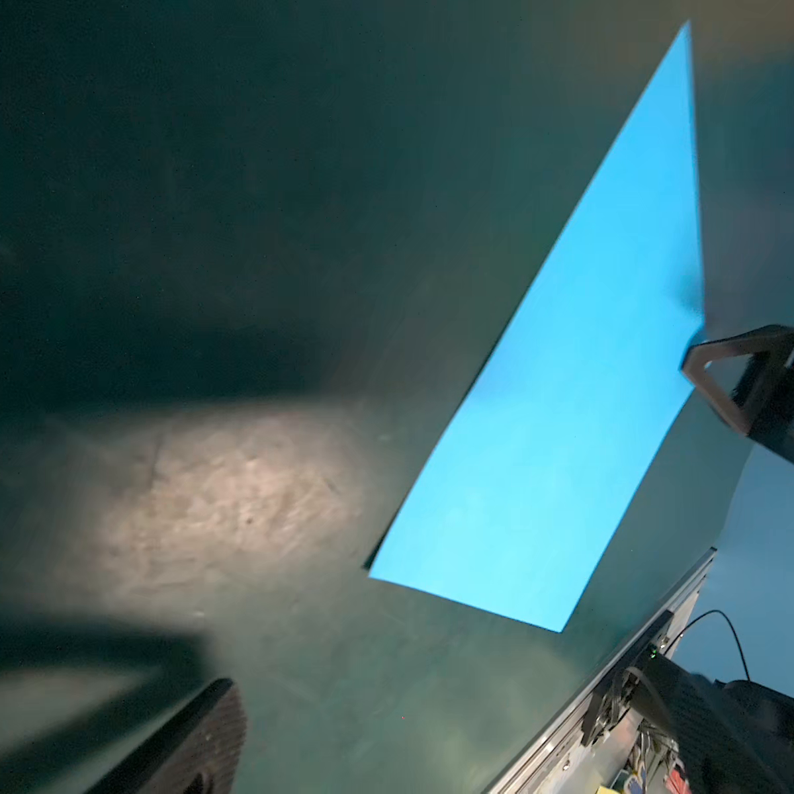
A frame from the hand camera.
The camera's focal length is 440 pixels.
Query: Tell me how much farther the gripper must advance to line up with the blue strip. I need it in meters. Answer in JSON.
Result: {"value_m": 0.082}
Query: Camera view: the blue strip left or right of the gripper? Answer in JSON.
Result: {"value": "right"}
